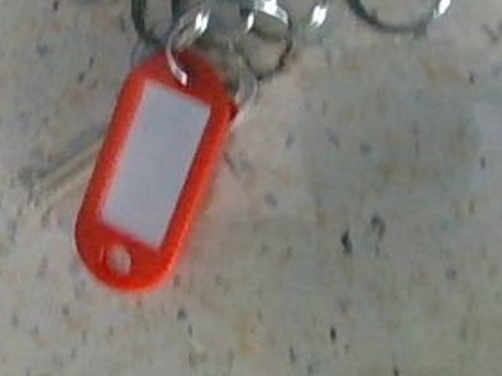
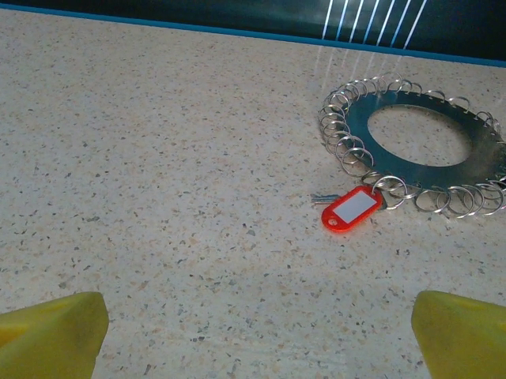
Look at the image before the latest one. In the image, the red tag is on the left.
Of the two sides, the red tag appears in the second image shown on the right.
